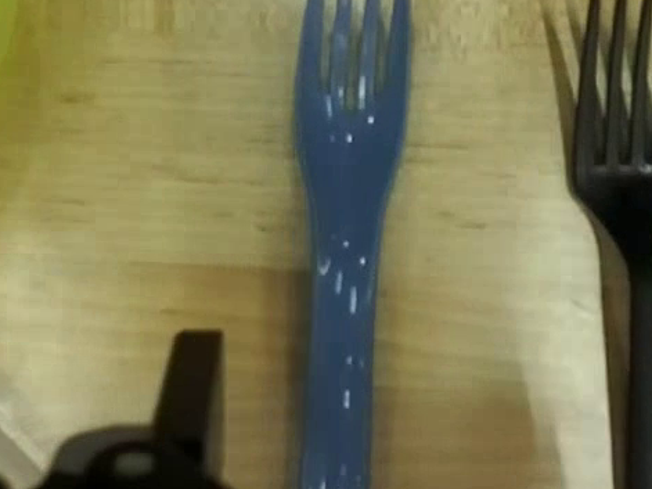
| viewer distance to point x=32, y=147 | 0.24 m |
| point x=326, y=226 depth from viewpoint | 0.23 m |
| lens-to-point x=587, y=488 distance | 0.23 m |
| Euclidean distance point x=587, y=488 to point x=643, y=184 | 0.07 m |
